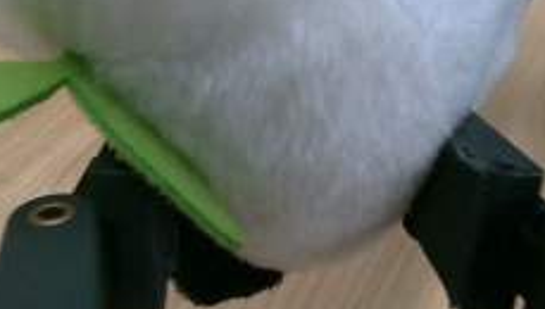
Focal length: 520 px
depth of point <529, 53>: 36.2 centimeters.
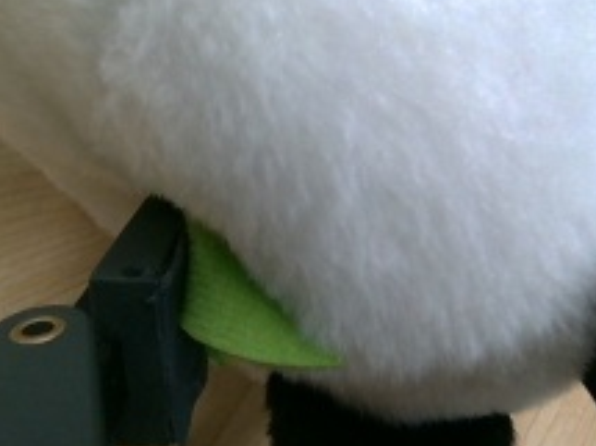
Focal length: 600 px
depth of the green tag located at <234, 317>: 7.6 centimeters.
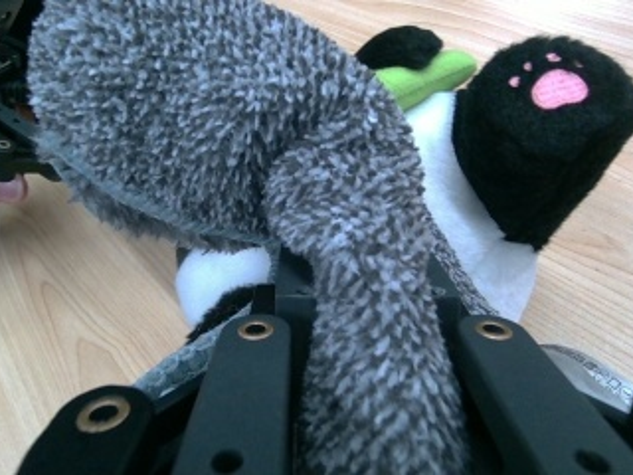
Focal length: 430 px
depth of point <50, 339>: 25.1 centimeters.
